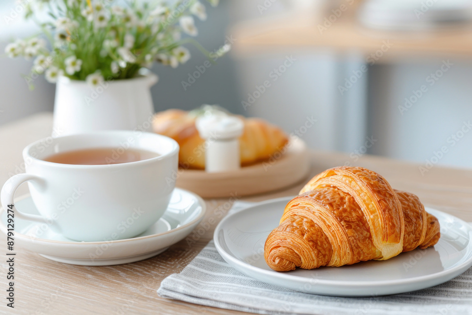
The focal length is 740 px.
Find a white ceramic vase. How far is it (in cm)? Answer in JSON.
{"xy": [103, 106], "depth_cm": 77.0}
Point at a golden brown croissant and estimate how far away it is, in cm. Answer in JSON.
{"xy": [349, 223], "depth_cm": 57.1}
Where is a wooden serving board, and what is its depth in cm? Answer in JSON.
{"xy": [251, 175], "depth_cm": 76.9}
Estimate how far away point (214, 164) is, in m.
0.785
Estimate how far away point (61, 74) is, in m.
0.768
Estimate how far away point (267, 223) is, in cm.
64.4
